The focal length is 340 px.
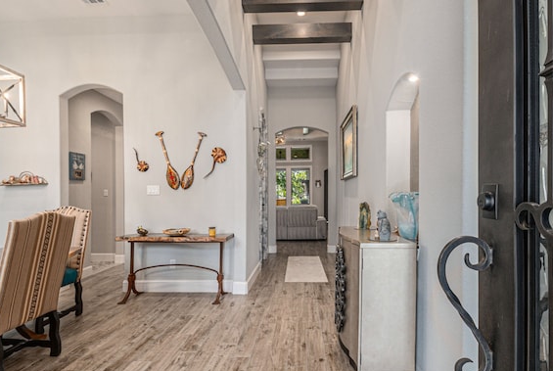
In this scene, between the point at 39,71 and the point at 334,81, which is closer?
the point at 39,71

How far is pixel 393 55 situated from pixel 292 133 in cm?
908

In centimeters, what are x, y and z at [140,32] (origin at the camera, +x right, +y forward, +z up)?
(-165, 423, 186)

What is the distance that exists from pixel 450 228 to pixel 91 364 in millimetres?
2434

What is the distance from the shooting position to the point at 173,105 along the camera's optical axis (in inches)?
164

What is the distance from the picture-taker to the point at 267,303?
360 centimetres

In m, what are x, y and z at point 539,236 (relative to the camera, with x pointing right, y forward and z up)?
(0.42, 0.52, -0.08)

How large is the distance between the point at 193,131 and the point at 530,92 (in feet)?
12.8

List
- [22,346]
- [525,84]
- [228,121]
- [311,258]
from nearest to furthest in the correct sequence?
[525,84] < [22,346] < [228,121] < [311,258]

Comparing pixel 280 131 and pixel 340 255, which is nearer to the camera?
pixel 340 255

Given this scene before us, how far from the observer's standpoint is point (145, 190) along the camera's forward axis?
164 inches

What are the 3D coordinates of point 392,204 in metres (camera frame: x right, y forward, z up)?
(0.91, 2.59, -0.14)

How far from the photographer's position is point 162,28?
4.22m

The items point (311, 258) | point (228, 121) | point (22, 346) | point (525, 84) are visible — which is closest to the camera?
point (525, 84)

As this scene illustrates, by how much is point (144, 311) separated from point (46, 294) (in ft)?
4.01

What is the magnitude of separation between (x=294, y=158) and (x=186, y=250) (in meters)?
9.04

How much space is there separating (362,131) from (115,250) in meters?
4.67

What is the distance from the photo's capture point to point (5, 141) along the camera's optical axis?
170 inches

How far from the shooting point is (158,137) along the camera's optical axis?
164 inches

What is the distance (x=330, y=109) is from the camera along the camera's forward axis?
6.74 meters

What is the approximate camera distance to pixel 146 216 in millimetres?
4153

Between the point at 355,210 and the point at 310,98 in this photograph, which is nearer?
the point at 355,210

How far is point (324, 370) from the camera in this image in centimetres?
217
